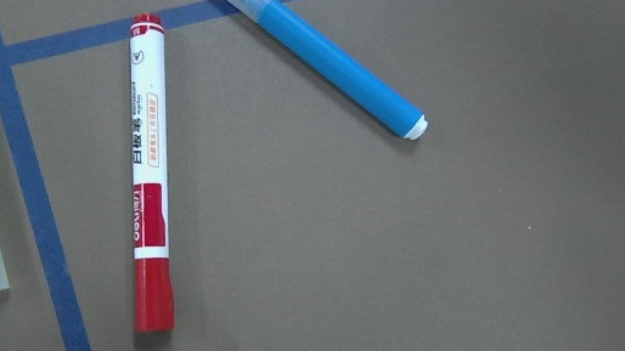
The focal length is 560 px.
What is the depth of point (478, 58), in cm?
30.2
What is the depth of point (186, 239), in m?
0.26
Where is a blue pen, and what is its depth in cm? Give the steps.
Location: (398, 114)
Endpoints: (304, 59), (324, 35)
Apparent span = sqrt((324 - 304)^2 + (59 - 35)^2) = 31 px
Real span ≈ 1.5 cm
Distance = focal length * real span / apparent span = 560 * 1.5 / 31 = 27.1 cm
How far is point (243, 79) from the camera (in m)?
0.28
